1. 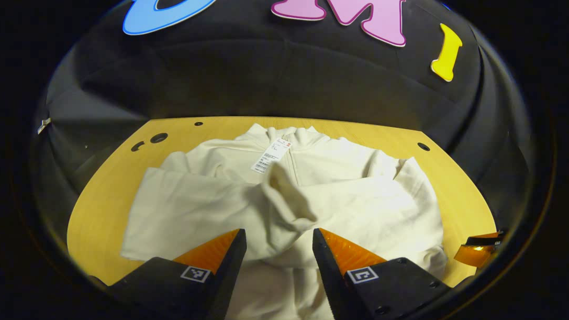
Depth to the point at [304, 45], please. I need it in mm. approx. 299 millimetres
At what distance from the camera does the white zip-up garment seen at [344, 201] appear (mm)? approx. 222 millimetres
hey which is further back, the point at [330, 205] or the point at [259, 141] the point at [259, 141]
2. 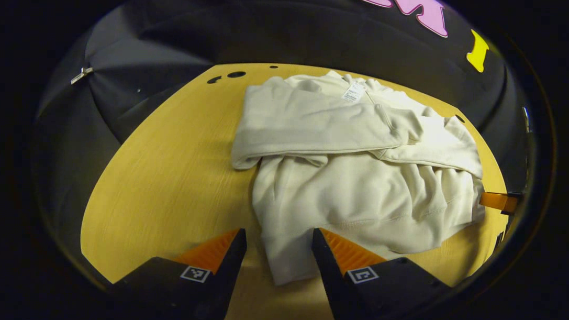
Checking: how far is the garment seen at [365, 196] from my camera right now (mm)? approx. 165 millimetres
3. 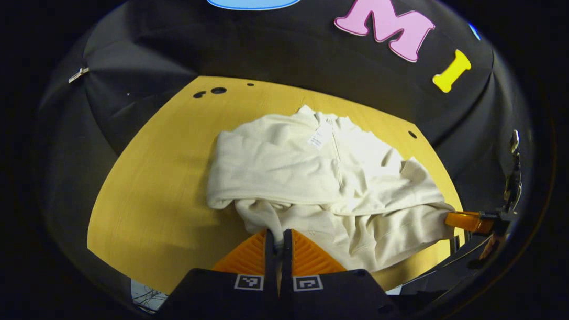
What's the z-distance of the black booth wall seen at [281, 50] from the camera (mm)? approx. 431 millimetres
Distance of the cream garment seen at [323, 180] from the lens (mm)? approx. 314 millimetres
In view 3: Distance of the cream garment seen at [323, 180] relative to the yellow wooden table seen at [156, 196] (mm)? approx. 330 millimetres
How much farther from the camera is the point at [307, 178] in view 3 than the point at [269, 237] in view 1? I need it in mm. 142 millimetres
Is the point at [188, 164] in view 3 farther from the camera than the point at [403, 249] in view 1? yep
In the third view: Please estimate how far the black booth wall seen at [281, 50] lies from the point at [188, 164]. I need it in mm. approx. 471 millimetres
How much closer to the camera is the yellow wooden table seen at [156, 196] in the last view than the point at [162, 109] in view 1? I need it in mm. 182 millimetres
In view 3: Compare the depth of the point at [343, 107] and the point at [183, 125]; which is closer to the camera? the point at [183, 125]
